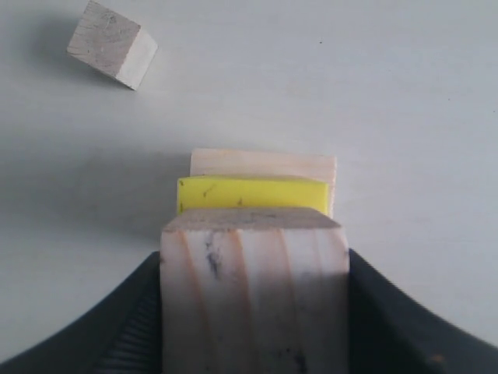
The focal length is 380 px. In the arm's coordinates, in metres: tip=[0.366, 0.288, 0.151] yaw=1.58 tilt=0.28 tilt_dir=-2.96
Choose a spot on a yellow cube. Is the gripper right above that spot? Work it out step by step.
Yellow cube: pixel (250, 195)
Where the gripper would land: (252, 280)
Error right in the picture ≈ -0.002 m
Error up in the picture ≈ 0.022 m
Picture right, in the arm's axes = (cos(yaw), sin(yaw)) = (cos(1.58), sin(1.58)) = (-0.009, 1.000)
Picture up, in the arm's axes = (-sin(yaw), cos(yaw)) = (-1.000, -0.009)
Move = error right × picture right + error up × picture up = -0.002 × (-0.009, 1.000) + 0.022 × (-1.000, -0.009) = (-0.022, -0.002) m
New position = tip + move = (0.366, 0.288) + (-0.022, -0.002) = (0.344, 0.286) m
Distance to move = √((-0.022)² + (-0.002)²) = 0.022 m
Lined up (within 0.02 m)? 0.022 ≥ 0.02, so no
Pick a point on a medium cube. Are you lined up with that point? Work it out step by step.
Medium cube: pixel (254, 296)
Where the gripper would land: (252, 280)
Error right in the picture ≈ 0.001 m
Error up in the picture ≈ 0.004 m
Picture right, in the arm's axes = (cos(yaw), sin(yaw)) = (cos(1.58), sin(1.58)) = (-0.009, 1.000)
Picture up, in the arm's axes = (-sin(yaw), cos(yaw)) = (-1.000, -0.009)
Move = error right × picture right + error up × picture up = 0.001 × (-0.009, 1.000) + 0.004 × (-1.000, -0.009) = (-0.004, 0.001) m
New position = tip + move = (0.366, 0.288) + (-0.004, 0.001) = (0.362, 0.289) m
Distance to move = √((-0.004)² + 0.001²) = 0.004 m
Lined up (within 0.02 m)? 0.004 < 0.02, so yes
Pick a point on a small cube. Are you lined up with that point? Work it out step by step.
Small cube: pixel (113, 44)
Where the gripper would land: (252, 280)
Error right in the picture ≈ -0.094 m
Error up in the picture ≈ 0.103 m
Picture right, in the arm's axes = (cos(yaw), sin(yaw)) = (cos(1.58), sin(1.58)) = (-0.009, 1.000)
Picture up, in the arm's axes = (-sin(yaw), cos(yaw)) = (-1.000, -0.009)
Move = error right × picture right + error up × picture up = -0.094 × (-0.009, 1.000) + 0.103 × (-1.000, -0.009) = (-0.102, -0.095) m
New position = tip + move = (0.366, 0.288) + (-0.102, -0.095) = (0.264, 0.193) m
Distance to move = √((-0.102)² + (-0.095)²) = 0.139 m
Lined up (within 0.02 m)? 0.139 ≥ 0.02, so no
